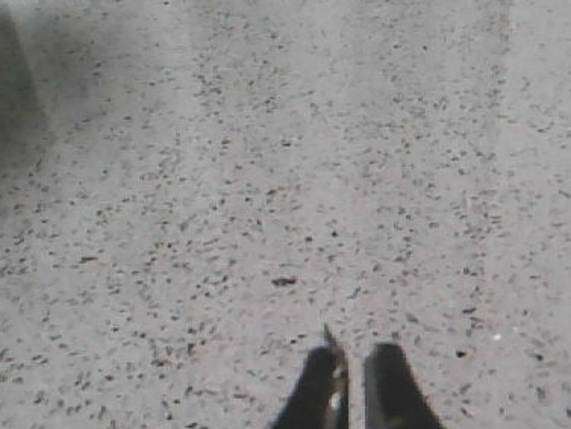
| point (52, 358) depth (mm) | 181 |
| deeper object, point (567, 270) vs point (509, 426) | point (567, 270) |
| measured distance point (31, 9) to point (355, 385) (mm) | 305 |
